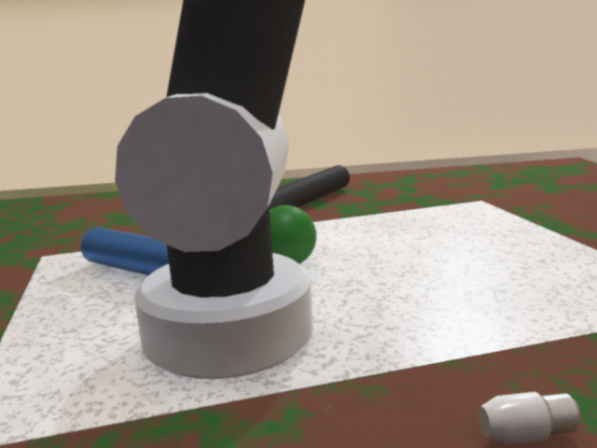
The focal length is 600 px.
Q1. Estimate how far the point at <229, 154> lies from the plug at <528, 417> in the physical scene. In mm, please. Tell me briefly.
A1. About 155 mm.

Q2. Of the ball at <292, 232> and the plug at <528, 417>, which one is farther from the camera? Tell me briefly.
A2. The ball is farther.

Q3. Find the real distance, not the image one, between the point at <428, 331> and the ball at <292, 232>. In mm, please. Tell me briefly.
A3. Roughly 119 mm.

Q4. How far is the point at <229, 154> from where the picture was taken (mm)? Tell me briefly.
A4. 252 mm or so.

Q5. The point at <173, 354> to the point at <278, 163>, how far (mm)? Tell me briefly.
A5. Straight line: 101 mm.

